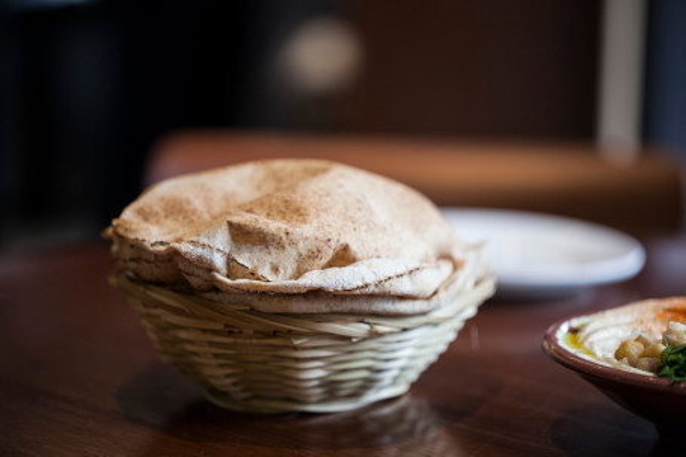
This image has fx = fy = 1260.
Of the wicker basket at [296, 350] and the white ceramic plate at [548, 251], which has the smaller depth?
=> The wicker basket.
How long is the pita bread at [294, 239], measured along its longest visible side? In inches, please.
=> Roughly 6.8 in.
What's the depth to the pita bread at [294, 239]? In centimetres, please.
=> Roughly 57.9 cm.
